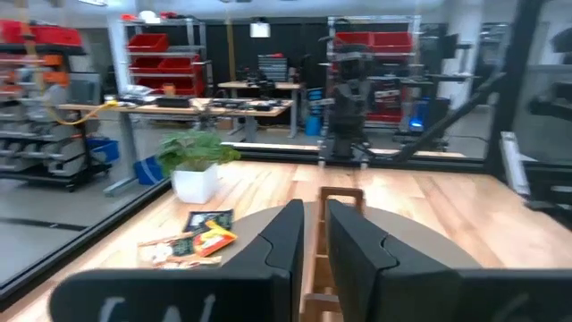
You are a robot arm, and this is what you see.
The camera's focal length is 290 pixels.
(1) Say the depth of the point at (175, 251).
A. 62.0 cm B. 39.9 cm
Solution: B
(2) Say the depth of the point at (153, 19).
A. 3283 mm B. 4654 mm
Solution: B
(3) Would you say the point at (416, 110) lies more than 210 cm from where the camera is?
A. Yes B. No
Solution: A
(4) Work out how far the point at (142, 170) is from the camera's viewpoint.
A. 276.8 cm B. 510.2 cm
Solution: A
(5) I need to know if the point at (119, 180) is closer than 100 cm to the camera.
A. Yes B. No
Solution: B
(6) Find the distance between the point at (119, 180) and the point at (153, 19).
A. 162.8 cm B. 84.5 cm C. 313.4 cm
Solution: C
